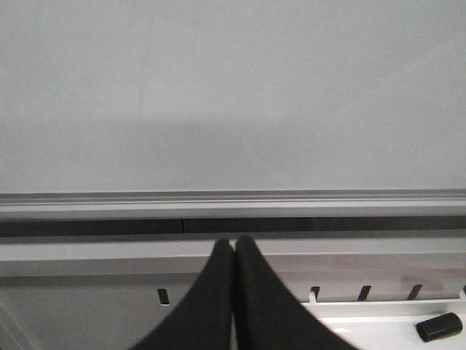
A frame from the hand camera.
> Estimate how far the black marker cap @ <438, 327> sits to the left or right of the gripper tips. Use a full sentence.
In the left-right direction, the black marker cap @ <438, 327> is displaced from the claw by 6.2 inches to the right.
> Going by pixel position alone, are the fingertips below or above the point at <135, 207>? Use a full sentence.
In the shot, the fingertips are below the point at <135, 207>.
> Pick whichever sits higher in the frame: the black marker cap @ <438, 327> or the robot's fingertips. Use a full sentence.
In the frame, the robot's fingertips appear higher than the black marker cap @ <438, 327>.
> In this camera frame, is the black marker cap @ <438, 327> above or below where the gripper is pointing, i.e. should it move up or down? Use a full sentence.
Aiming the end effector at the black marker cap @ <438, 327> requires, in the camera image, a move down.
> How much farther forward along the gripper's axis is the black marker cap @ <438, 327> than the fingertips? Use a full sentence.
Depth-wise, along the approach, the black marker cap @ <438, 327> lies in front of the fingers by 4.5 inches.
